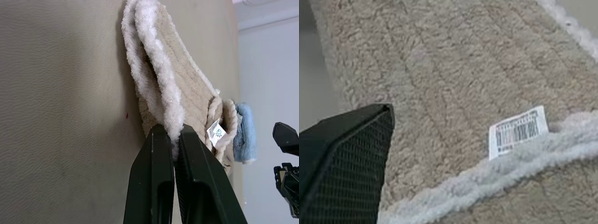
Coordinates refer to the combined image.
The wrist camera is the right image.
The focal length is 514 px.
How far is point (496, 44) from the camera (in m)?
0.222
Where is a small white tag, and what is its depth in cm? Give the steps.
Location: (519, 131)
Edge pixels: (489, 143), (545, 120)
Span in pixels = sqrt((545 - 489)^2 + (143 - 120)^2) = 61 px
Actual span: about 2.2 cm
Depth = focal length * actual span / span in pixels = 514 * 2.2 / 61 = 18.5 cm
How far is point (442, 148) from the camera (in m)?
0.182
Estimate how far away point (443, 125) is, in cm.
19.0
